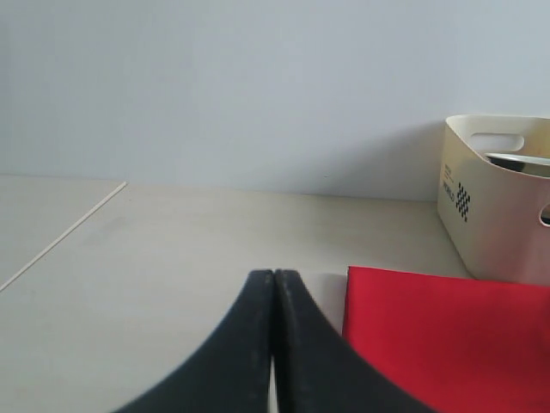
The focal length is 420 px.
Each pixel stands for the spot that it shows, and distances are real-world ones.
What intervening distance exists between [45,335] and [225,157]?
360 millimetres

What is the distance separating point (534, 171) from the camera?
1.360 ft

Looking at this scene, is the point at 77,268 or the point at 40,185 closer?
the point at 77,268

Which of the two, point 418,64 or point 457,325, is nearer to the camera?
point 457,325

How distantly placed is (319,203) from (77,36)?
0.433 meters

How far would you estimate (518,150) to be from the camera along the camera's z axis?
611 millimetres

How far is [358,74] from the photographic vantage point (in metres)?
0.587

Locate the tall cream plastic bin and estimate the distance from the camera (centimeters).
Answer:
[494,224], 44.8 centimeters

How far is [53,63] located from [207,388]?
696mm

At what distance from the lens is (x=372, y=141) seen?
63.2 centimetres

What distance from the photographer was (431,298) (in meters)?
0.422

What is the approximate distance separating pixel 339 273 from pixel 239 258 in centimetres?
12.3

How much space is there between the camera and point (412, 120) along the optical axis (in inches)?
23.95

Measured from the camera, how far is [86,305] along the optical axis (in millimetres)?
445

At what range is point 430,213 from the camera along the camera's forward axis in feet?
2.086

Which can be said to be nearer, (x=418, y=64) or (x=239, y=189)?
(x=418, y=64)

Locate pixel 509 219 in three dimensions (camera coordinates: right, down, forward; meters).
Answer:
(0.238, 0.033, 0.432)

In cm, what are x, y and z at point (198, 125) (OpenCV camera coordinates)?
(-11.7, -9.7, 65.8)
